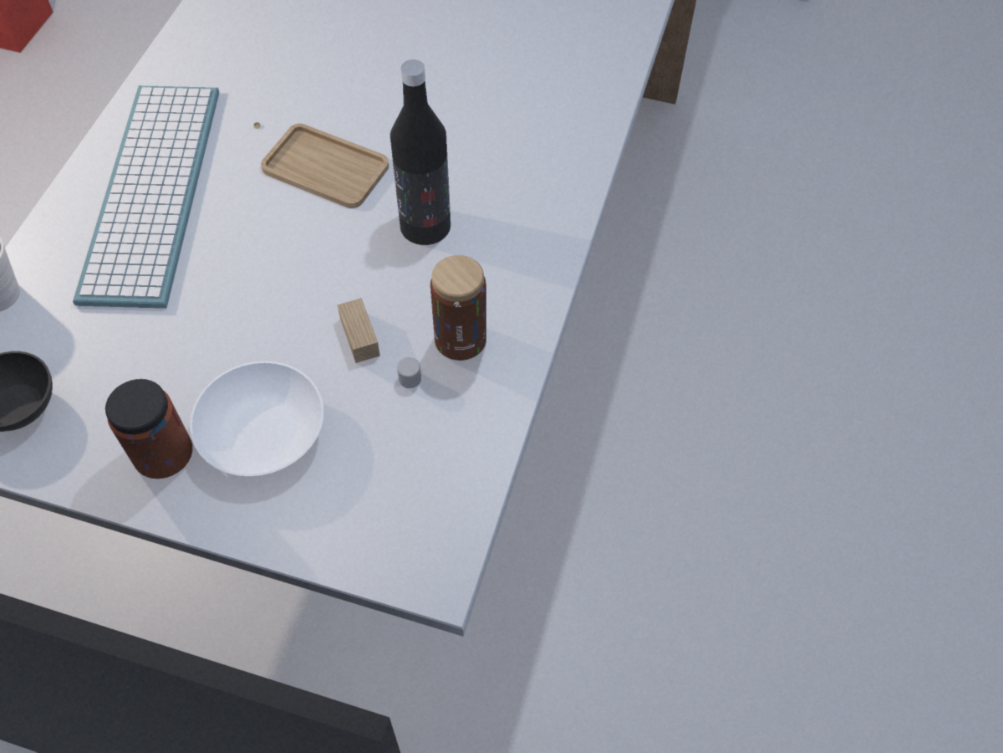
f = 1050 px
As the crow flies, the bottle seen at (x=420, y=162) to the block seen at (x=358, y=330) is 0.24 m.
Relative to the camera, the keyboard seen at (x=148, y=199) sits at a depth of 1.56 m.
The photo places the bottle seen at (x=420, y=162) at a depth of 1.40 m.
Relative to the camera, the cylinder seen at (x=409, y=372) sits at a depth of 1.39 m.
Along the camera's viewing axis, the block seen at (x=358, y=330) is 1.42 m out.
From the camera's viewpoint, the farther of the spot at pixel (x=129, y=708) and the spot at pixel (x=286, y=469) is the spot at pixel (x=286, y=469).
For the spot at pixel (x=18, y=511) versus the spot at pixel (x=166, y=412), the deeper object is the spot at pixel (x=18, y=511).
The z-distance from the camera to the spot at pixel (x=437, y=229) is 1.52 m.
